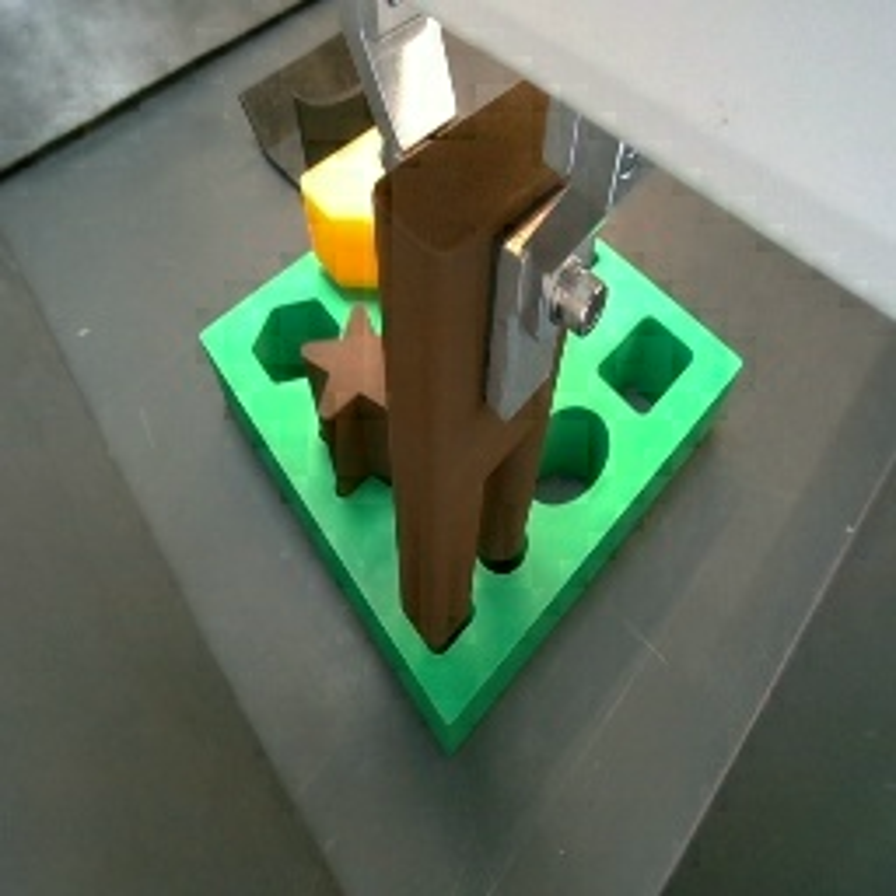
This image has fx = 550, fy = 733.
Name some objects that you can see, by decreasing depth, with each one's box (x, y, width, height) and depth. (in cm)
dark brown plastic part: [242, 35, 132, 151], 40.6 cm
green shape sorter board: [200, 242, 542, 510], 36.5 cm
yellow block: [301, 130, 84, 157], 30.4 cm
brown star block: [301, 308, 91, 189], 25.0 cm
dark brown plastic part: [374, 84, 186, 567], 16.8 cm

